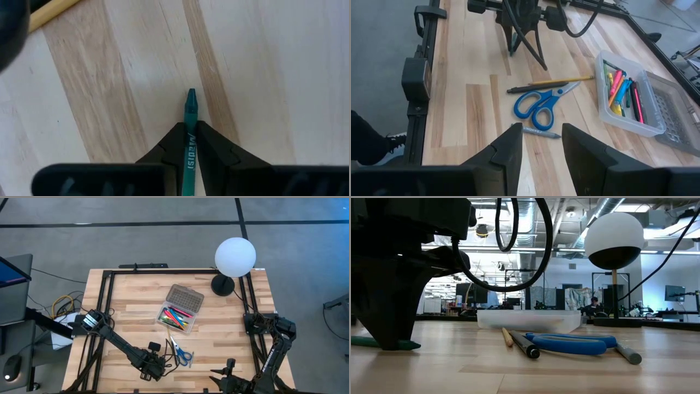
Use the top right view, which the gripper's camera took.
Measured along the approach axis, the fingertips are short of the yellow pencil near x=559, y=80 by eleven inches.
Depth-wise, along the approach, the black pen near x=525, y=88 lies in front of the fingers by nine inches.
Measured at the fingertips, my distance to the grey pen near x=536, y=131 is seven inches.
